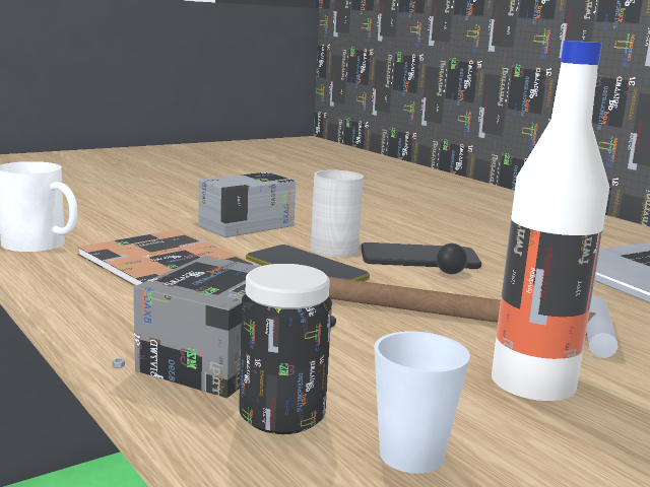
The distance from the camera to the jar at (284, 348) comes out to 56 cm.
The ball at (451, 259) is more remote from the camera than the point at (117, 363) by 28 cm.
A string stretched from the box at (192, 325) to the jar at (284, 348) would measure 11 cm.
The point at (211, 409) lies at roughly 62 cm from the camera.
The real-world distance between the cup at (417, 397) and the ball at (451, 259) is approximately 45 cm.
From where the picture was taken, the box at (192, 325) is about 64 cm away.
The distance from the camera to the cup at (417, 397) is 52 cm.
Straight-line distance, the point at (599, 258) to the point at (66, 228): 71 cm.
